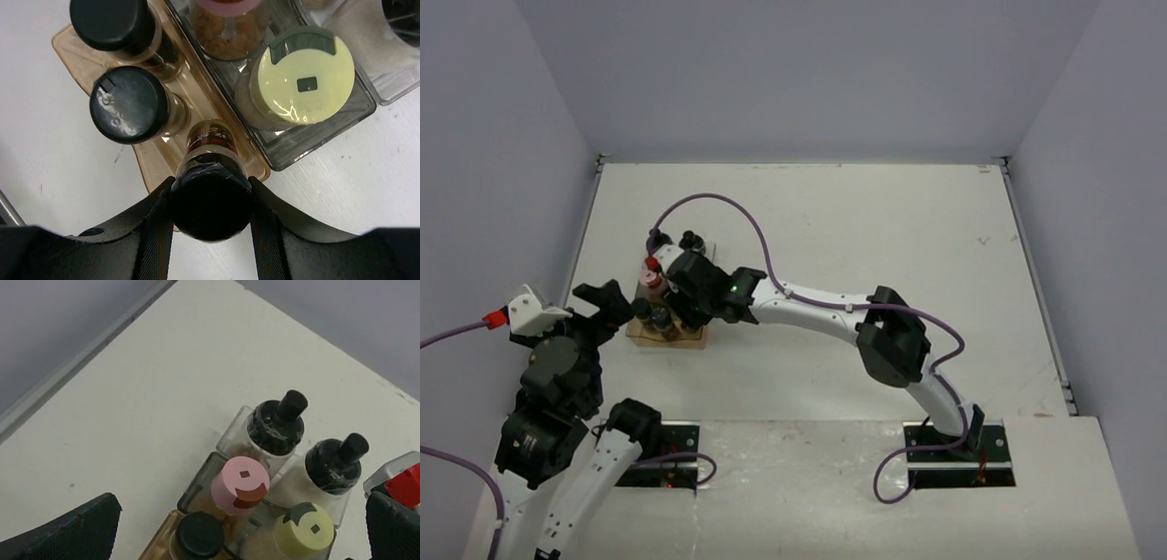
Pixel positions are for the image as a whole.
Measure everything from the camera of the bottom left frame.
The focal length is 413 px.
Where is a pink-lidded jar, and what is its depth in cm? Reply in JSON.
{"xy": [238, 483], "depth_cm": 36.9}
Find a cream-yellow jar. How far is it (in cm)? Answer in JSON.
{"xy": [304, 528], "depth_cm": 37.3}
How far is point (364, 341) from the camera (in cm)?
74.2
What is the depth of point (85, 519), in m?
0.12
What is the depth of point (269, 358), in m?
0.65
